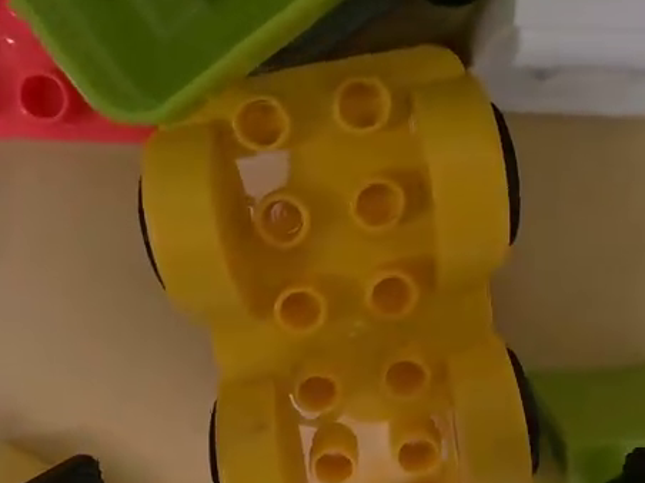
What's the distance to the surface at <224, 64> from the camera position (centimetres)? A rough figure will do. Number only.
7
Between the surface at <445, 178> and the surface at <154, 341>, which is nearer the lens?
surface at <445, 178>
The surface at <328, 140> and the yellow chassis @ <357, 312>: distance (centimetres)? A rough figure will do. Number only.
3
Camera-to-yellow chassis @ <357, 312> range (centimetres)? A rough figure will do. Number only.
10
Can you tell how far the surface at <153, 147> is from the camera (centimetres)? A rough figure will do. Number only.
9
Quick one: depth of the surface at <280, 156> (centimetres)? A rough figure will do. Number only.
10
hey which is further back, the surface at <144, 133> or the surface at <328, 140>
surface at <144, 133>
